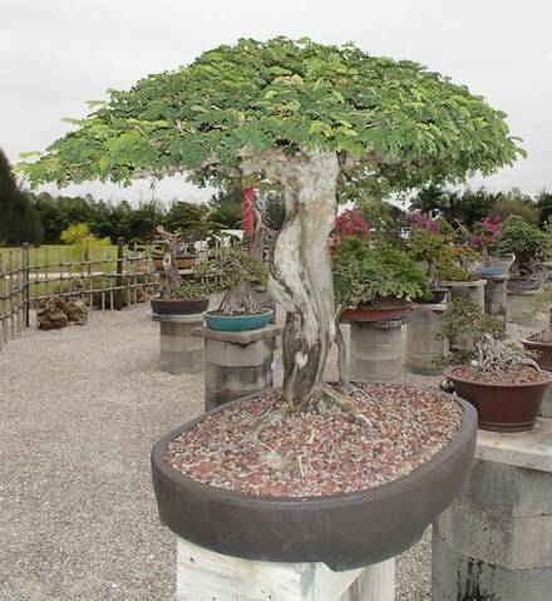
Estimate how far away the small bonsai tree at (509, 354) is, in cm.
264.8
